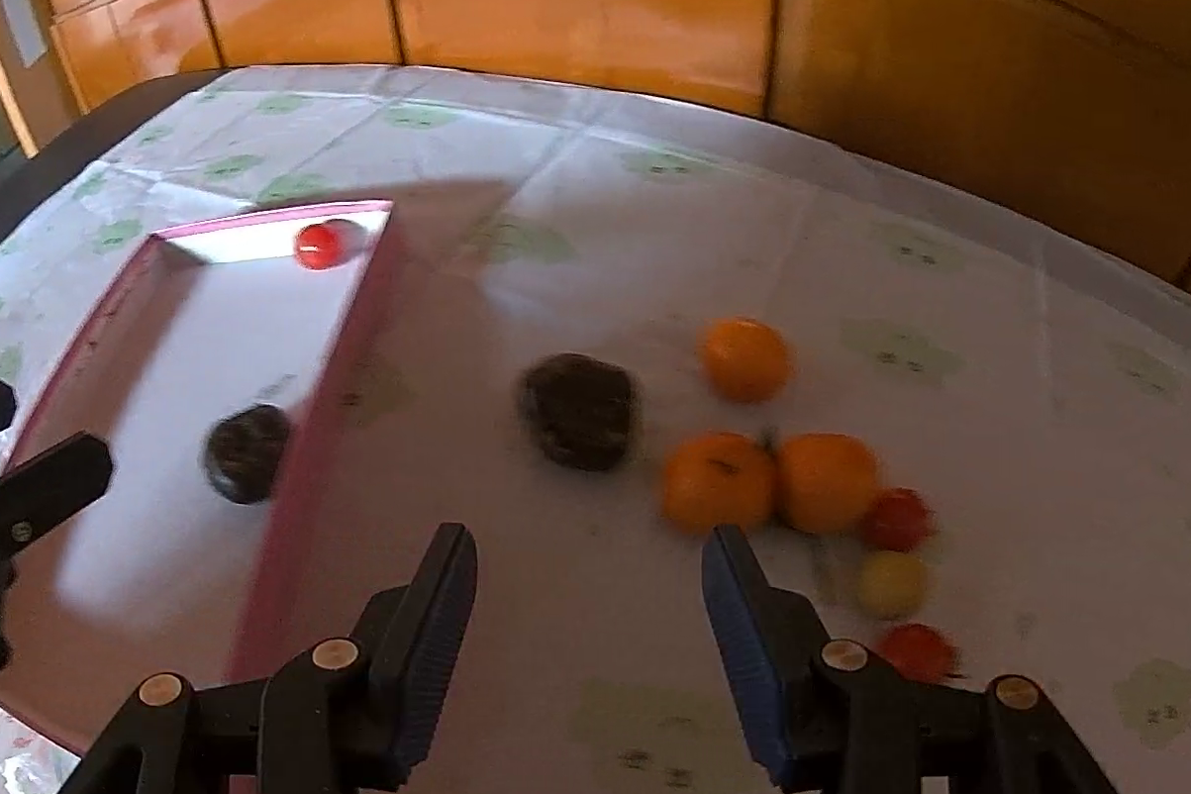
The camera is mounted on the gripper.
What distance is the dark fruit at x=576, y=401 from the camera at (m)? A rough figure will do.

approximately 0.22 m

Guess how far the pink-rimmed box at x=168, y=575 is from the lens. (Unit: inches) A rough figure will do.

approximately 8 in

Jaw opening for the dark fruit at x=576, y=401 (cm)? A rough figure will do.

approximately 4 cm

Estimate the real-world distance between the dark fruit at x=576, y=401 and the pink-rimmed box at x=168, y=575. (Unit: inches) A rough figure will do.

approximately 7 in

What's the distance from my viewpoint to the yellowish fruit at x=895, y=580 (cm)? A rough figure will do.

approximately 18 cm

